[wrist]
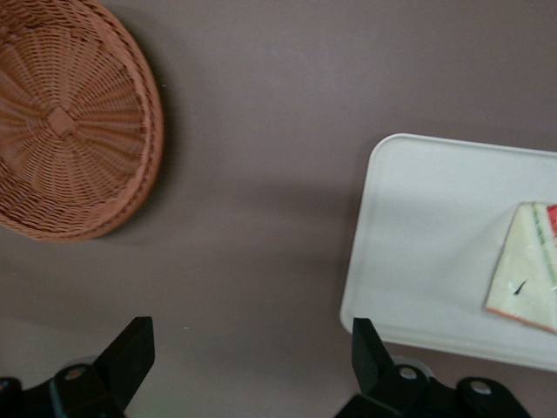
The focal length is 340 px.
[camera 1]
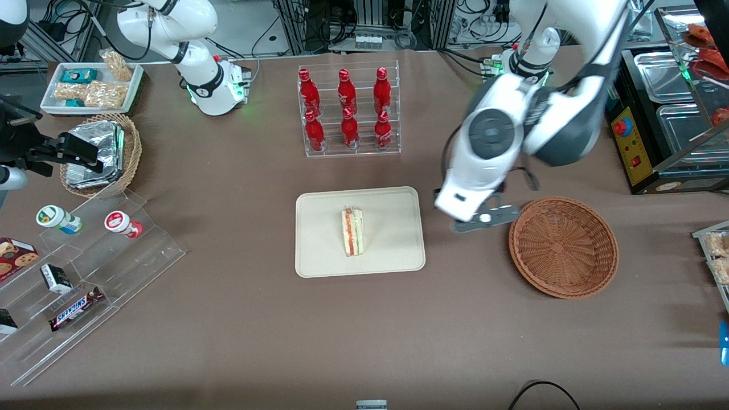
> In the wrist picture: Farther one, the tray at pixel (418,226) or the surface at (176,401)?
The surface at (176,401) is the more distant one.
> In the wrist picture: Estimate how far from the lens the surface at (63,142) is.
About 42.9 cm from the camera.
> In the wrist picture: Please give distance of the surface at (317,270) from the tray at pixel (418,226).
It's about 13.6 cm.
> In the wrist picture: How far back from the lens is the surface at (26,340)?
It's roughly 53.5 cm from the lens.
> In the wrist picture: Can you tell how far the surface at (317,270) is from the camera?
Its depth is about 44.1 cm.
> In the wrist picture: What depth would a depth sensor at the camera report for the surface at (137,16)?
38.6 cm from the camera.
